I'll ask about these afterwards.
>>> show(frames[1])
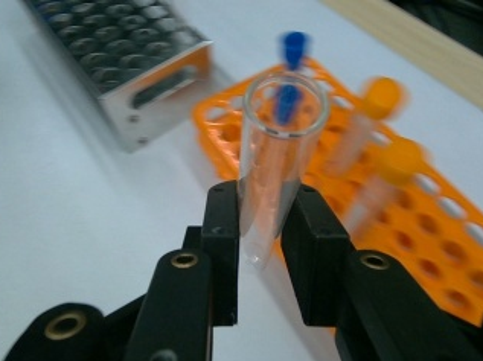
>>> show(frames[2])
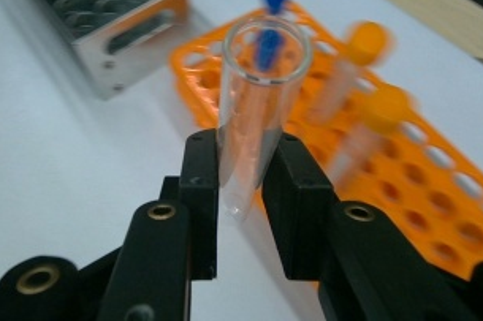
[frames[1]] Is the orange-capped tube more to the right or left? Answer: right
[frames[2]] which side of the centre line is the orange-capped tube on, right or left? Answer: right
